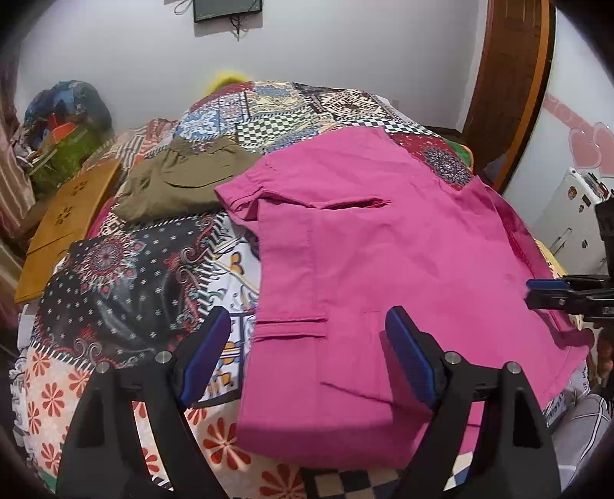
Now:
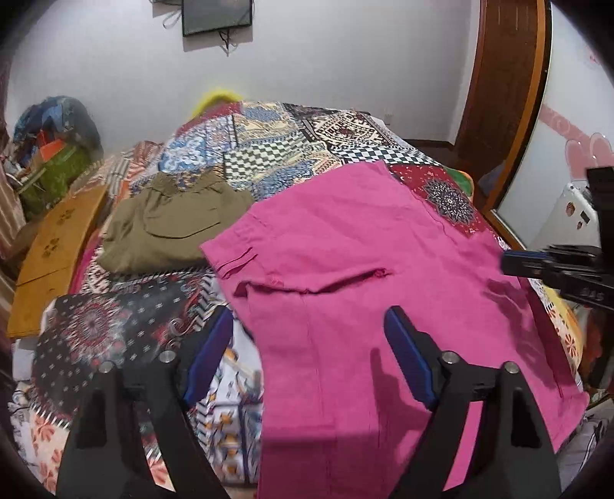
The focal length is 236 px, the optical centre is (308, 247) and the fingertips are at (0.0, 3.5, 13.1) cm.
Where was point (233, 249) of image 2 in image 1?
[245, 189]
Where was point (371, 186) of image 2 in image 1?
[372, 145]
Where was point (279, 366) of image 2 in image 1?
[279, 266]
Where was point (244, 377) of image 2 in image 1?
[249, 289]
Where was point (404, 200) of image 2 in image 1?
[402, 158]
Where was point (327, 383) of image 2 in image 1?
[321, 284]
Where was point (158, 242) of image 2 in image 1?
[174, 190]
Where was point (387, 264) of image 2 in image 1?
[384, 199]
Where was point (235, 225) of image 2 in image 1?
[247, 171]
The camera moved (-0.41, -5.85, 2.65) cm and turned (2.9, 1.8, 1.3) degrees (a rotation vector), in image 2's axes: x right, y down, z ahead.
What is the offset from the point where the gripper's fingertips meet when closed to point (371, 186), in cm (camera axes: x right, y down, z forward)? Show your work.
In image 1: (372, 145)
Lens distortion: too large to triangulate
Estimated depth: about 32.3 cm
Right of the camera: about 9.1 cm
Down from the camera: about -8.8 cm
Offset = (right, down, depth) - fingertips = (9.1, -8.8, 32.3) - (0.0, 3.5, 13.1) = (9.1, -12.3, 19.2) cm
Is that point where the fingertips would close? no
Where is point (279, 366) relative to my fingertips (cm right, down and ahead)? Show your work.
In image 1: (279, 266)
Lens distortion: too large to triangulate
Estimated depth: about 14.8 cm
Right of the camera: about -2.0 cm
Down from the camera: about 8.3 cm
Offset = (right, down, depth) - fingertips = (-2.0, 8.3, 14.8) - (0.0, 3.5, 13.1) = (-2.0, 4.8, 1.7) cm
Is that point where the fingertips would close? no
